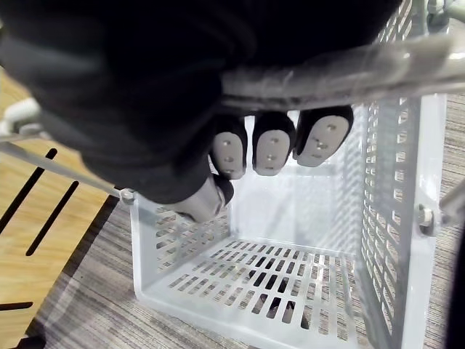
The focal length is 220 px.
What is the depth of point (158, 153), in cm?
6.1
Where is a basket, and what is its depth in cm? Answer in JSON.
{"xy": [315, 259], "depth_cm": 32.4}
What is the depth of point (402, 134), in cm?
15.9
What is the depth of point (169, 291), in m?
0.257
